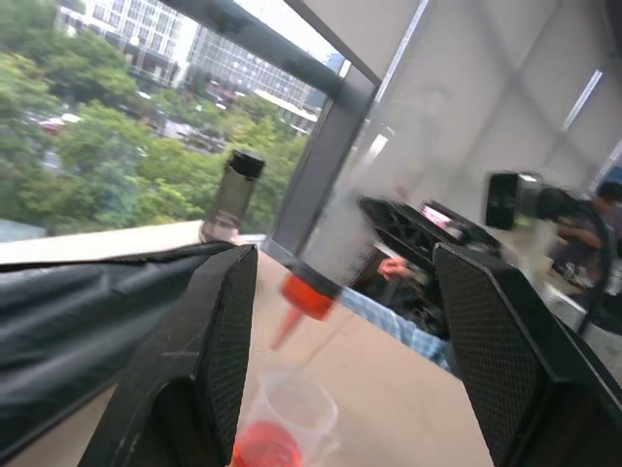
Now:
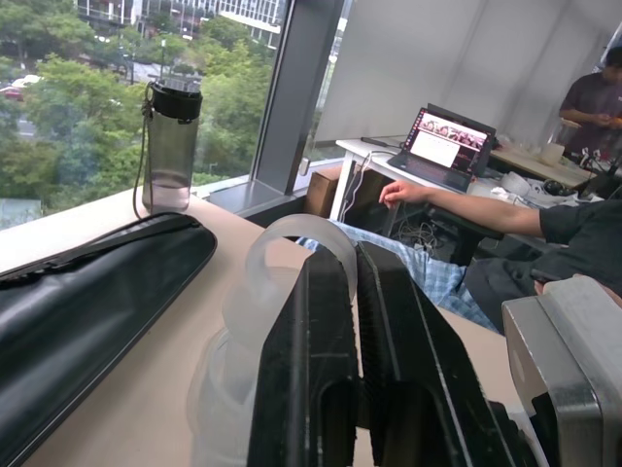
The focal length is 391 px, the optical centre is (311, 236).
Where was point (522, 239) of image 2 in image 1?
hidden
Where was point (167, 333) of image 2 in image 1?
hidden
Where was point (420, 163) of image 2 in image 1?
hidden
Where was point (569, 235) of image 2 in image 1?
hidden
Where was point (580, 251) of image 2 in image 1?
hidden
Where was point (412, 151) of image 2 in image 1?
hidden
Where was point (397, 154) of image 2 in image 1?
hidden
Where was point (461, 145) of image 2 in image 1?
hidden
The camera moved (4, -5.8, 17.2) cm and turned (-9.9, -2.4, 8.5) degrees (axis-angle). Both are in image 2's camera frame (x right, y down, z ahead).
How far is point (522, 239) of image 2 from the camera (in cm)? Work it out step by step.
In image 1: hidden, so can't triangulate
Depth ≈ 101.2 cm
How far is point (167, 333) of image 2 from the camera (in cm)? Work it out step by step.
In image 1: hidden, so can't triangulate
Depth ≈ 36.8 cm
